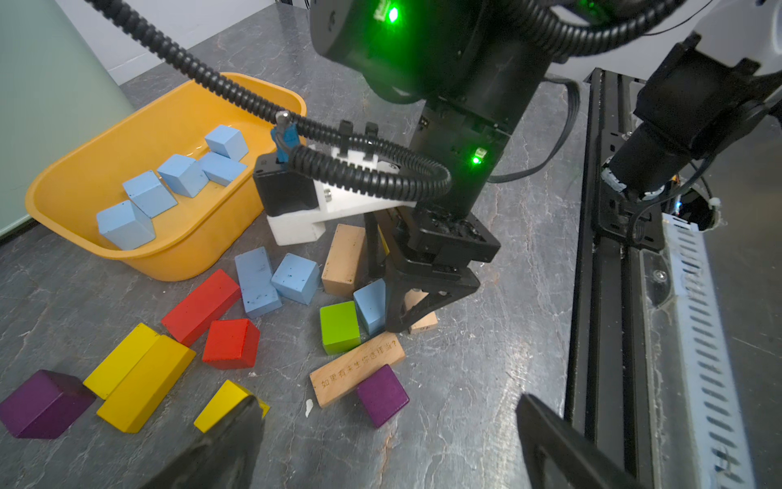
Q: Who's farther from the camera here, the yellow bin at (77,187) or the yellow brick at (139,393)? Tell me briefly.
A: The more distant is the yellow bin.
Q: Any idea how wide the green cube at (338,316) is? Tell me briefly.
A: Close to 3 cm.
Q: Could a parallel gripper set to 1 cm close around the yellow brick at (139,393)? Write 1 for yes and 0 for no.
A: 0
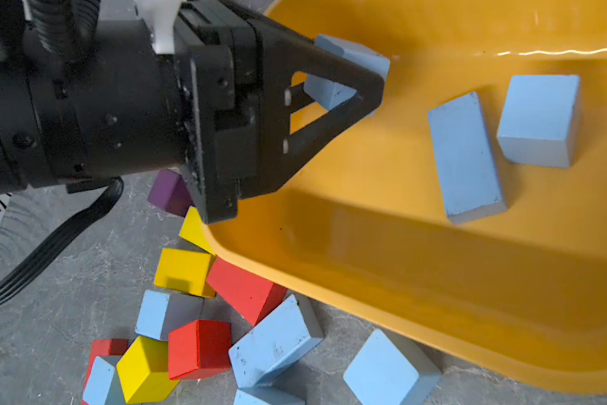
Q: Who's farther from the camera here, the blue cube at (286,334) or the yellow tub at (584,290)? Tell me briefly.
A: The more distant is the blue cube.
Q: Any idea how wide the blue block at (465,162) is? Tell me briefly.
A: Close to 3 cm.
Q: Could a parallel gripper set to 1 cm close around the blue cube at (286,334)? Write 1 for yes and 0 for no.
A: 0
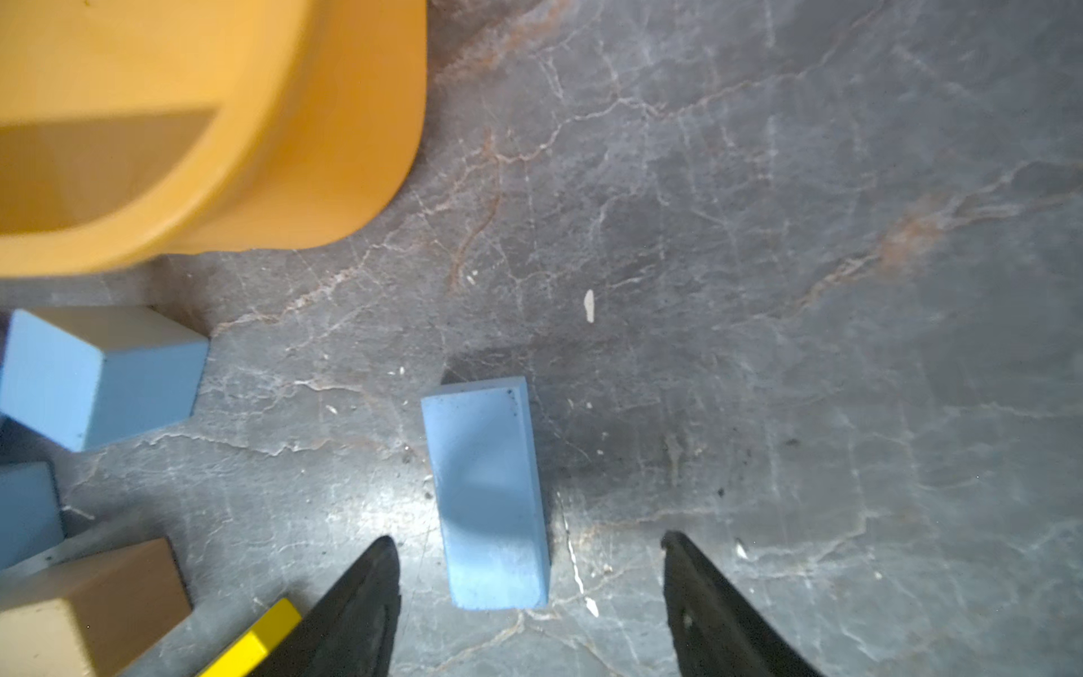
Q: Who's farther from the camera here, the yellow tub at (246,151) or the blue block at (479,431)? Tell me briefly.
A: The more distant is the blue block.
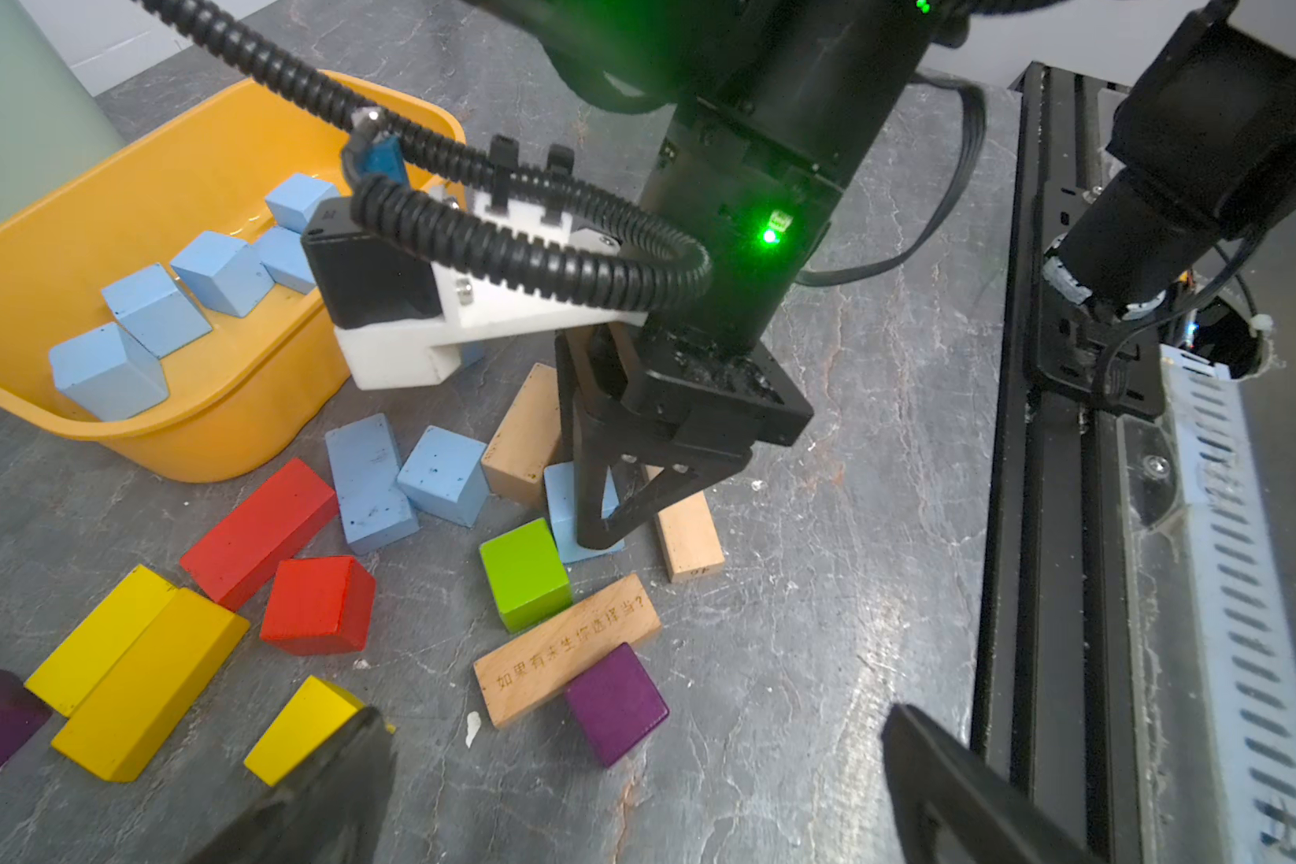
Q: Who's farther from the camera here, the green cube at (527,574) or the yellow bin at (44,252)? Tell me briefly.
A: The more distant is the yellow bin.
